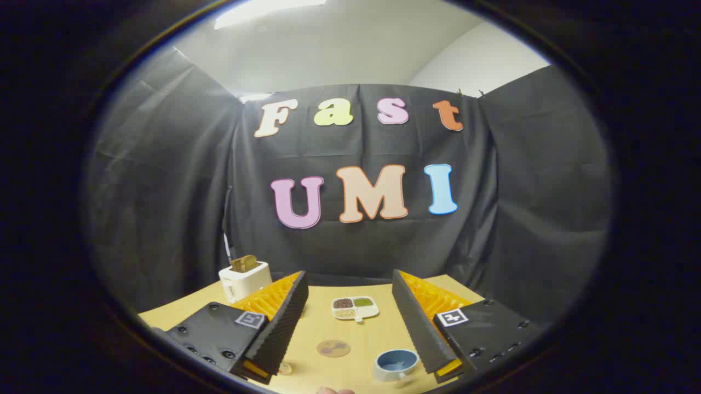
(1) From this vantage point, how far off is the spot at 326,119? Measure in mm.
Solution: It's roughly 916mm from the lens.
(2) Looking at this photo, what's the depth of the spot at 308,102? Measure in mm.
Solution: 933mm.
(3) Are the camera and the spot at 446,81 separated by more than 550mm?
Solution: Yes.
